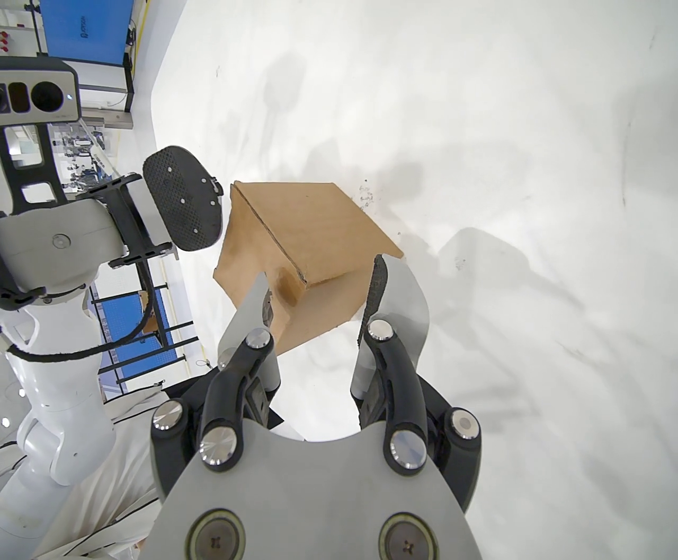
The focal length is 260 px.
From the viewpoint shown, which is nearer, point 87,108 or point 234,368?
point 234,368

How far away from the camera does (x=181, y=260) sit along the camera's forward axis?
60.3 centimetres

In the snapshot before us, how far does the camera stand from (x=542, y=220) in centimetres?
10.3

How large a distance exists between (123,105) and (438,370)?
15.231 feet

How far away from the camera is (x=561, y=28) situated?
8.2 cm

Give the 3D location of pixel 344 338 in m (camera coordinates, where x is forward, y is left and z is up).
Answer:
(0.222, -0.017, -0.058)

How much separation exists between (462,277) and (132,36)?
4.092m

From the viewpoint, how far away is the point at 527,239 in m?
0.108

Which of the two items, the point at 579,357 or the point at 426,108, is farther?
the point at 426,108

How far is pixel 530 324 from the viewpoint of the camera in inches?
4.48

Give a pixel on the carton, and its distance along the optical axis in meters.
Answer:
(312, 238), 0.133 meters

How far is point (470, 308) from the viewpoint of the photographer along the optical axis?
13.5 centimetres

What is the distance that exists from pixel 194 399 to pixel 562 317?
14.8 centimetres

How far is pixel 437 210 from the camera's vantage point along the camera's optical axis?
5.41 inches

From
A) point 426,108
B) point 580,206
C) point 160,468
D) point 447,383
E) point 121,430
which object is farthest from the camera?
point 121,430

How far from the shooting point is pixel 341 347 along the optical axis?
0.745 ft

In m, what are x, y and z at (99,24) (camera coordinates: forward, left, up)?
(2.253, 2.207, 2.467)

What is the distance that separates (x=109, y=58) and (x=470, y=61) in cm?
430.2
